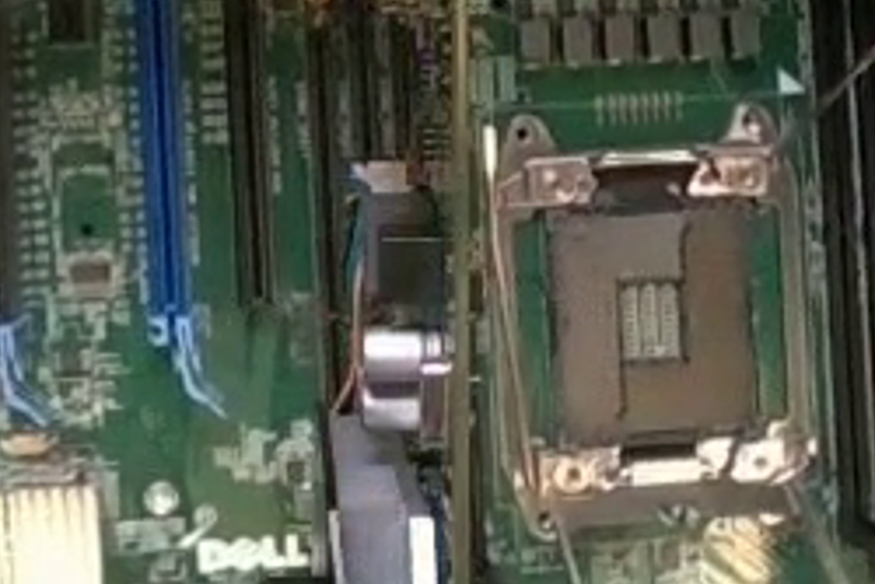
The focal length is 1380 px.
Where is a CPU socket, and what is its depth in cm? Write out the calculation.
Pixel: (635, 333)
Opposite edges: (640, 152), (660, 501)
Size in the image = sqrt((660 - 640)**2 + (501 - 152)**2) = 350 px
True size ~ 8.3 cm
Distance from the camera = focal length * true size / size in the image = 1380 * 8.3 / 350 = 32.7 cm
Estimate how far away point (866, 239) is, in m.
0.336
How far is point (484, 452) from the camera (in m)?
0.330
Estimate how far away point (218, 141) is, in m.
0.332
